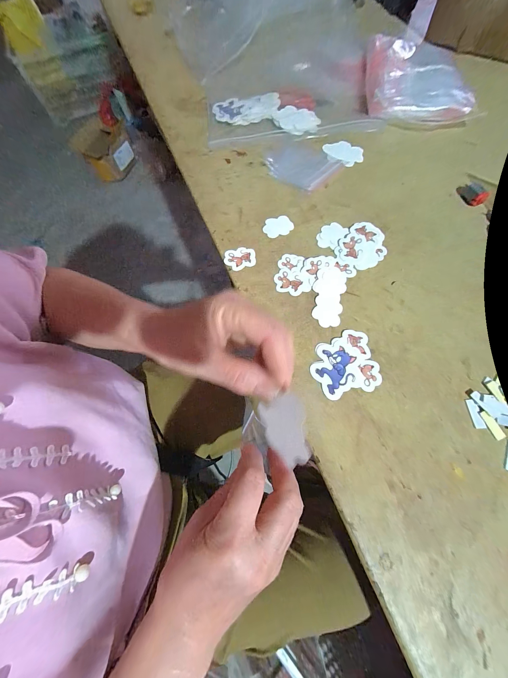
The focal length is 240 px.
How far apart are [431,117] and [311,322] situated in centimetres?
40.7

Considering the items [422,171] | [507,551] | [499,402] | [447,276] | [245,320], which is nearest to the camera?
[245,320]

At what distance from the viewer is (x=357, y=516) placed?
8.80 inches

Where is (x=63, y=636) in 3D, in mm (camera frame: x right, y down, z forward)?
(-136, 211, 173)

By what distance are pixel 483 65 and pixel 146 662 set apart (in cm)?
99.7

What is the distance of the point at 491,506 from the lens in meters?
0.220

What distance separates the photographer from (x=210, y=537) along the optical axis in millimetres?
161

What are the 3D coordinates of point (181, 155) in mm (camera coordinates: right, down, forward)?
(-119, -301, 400)

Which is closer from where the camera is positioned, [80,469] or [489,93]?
[80,469]

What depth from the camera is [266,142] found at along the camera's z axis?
391mm

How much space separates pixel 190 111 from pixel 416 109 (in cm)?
37.8

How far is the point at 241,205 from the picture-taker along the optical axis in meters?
0.354

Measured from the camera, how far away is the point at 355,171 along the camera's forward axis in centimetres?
37.6

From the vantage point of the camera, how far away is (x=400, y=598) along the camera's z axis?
0.201 m

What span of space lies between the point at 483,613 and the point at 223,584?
0.709 feet

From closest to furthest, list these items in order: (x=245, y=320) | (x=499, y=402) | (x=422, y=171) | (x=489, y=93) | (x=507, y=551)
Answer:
1. (x=245, y=320)
2. (x=507, y=551)
3. (x=499, y=402)
4. (x=422, y=171)
5. (x=489, y=93)

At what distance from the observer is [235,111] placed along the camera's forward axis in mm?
408

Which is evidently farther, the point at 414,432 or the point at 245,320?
the point at 414,432

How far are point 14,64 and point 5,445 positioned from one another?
196.1cm

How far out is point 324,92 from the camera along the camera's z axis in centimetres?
43.2

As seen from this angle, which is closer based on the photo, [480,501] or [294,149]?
[480,501]

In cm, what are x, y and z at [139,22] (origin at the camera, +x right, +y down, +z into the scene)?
(-25.7, -71.1, 54.8)

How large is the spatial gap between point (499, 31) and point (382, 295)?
0.624 m
